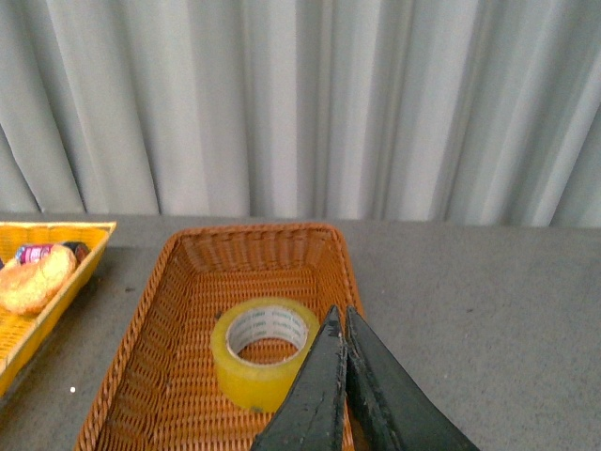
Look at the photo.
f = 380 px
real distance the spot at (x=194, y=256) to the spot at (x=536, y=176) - 595 millimetres.
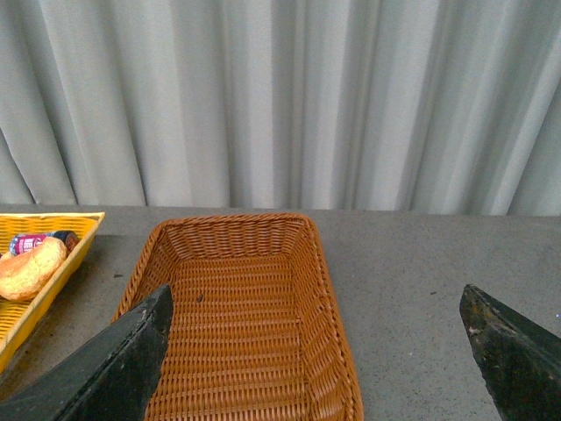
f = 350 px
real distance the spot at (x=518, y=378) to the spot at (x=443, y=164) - 662 millimetres.
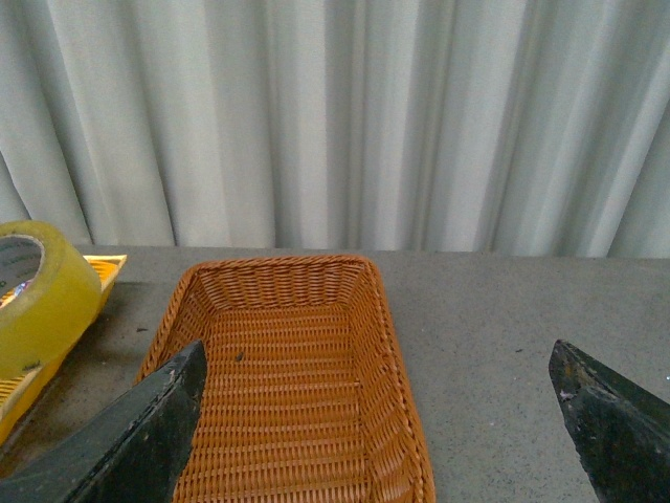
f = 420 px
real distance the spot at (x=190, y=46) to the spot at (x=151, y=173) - 202 millimetres.
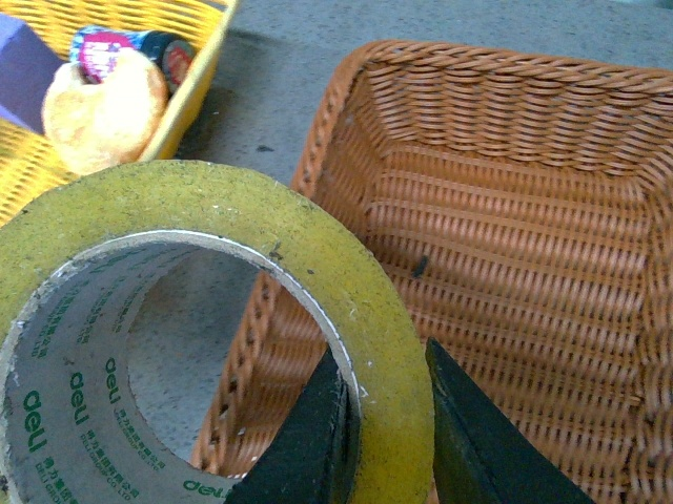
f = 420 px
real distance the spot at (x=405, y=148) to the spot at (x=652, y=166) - 152 millimetres.
